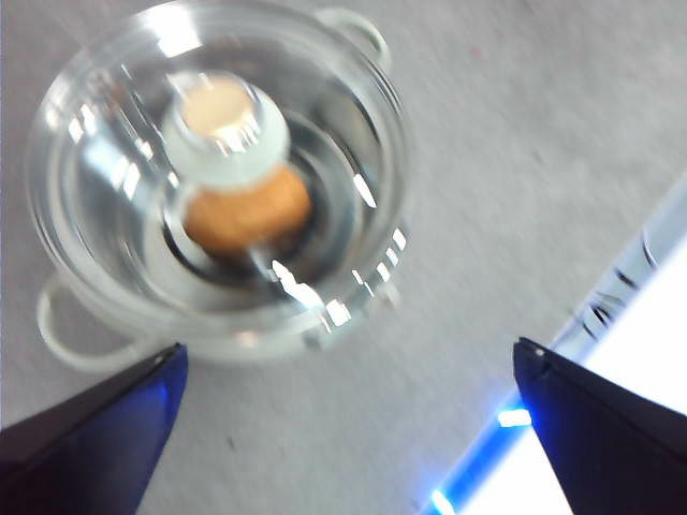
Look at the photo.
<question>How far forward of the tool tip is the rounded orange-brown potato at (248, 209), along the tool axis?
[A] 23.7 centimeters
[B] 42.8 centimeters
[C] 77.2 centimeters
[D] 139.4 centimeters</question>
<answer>A</answer>
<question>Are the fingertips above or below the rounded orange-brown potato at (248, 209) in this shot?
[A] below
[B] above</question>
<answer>A</answer>
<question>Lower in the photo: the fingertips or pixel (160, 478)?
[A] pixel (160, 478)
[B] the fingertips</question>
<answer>A</answer>
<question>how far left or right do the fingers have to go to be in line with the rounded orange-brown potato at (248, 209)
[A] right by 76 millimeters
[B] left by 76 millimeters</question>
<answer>B</answer>
